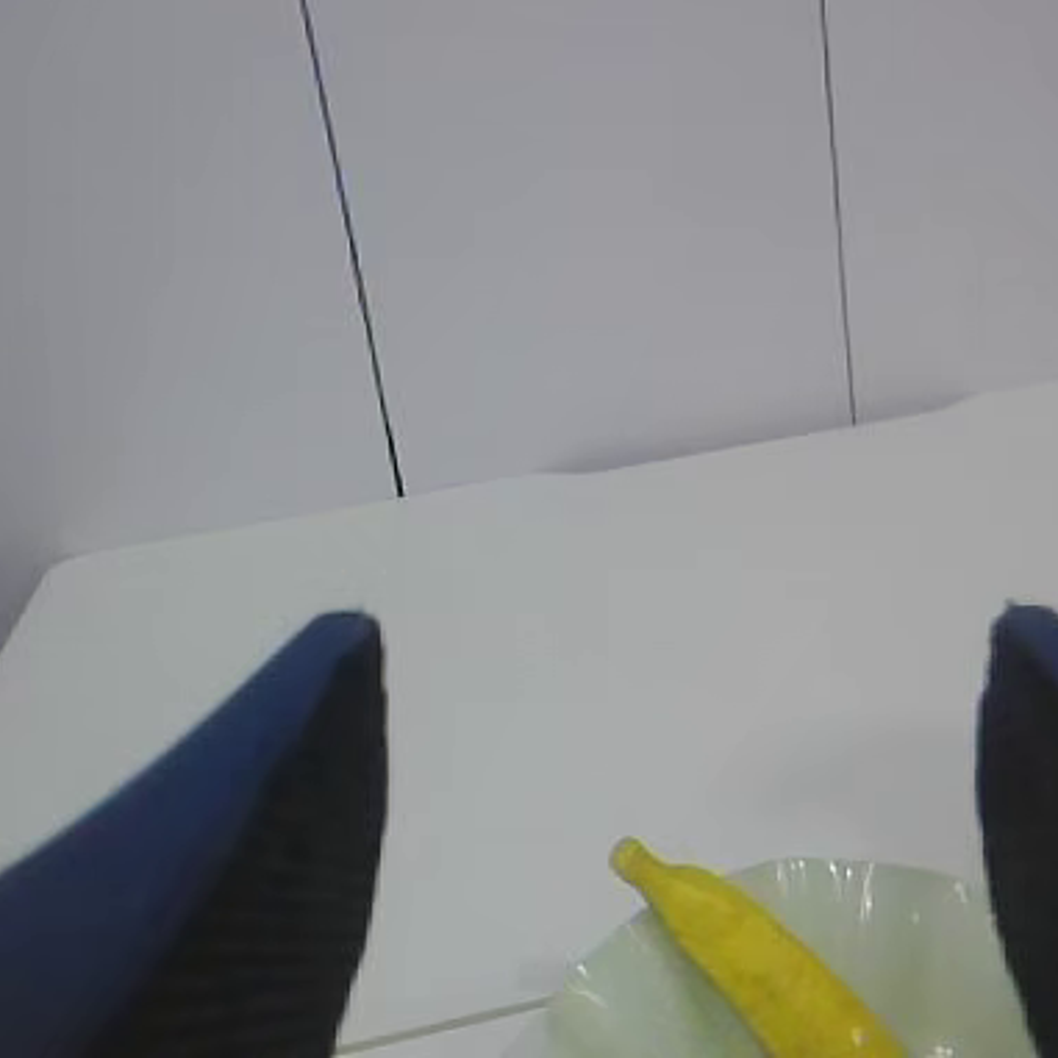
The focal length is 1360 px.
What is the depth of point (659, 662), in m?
0.844
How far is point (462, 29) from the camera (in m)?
1.026
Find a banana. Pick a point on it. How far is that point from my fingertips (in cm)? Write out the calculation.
Where the fingertips would meet: pixel (681, 705), depth ≈ 12.0 cm
Banana: pixel (765, 964), depth ≈ 53.6 cm
Ahead = object depth − fingertip depth = 53.6 − 12.0 = 41.6 cm
Right of the fingertips ≈ 4.0 cm
Down from the fingertips ≈ 21.0 cm
Straight-line distance = √(ahead² + right² + down²) = √(41.6² + 4.0² + 21.0²) = 46.8 cm
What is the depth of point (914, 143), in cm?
111.5
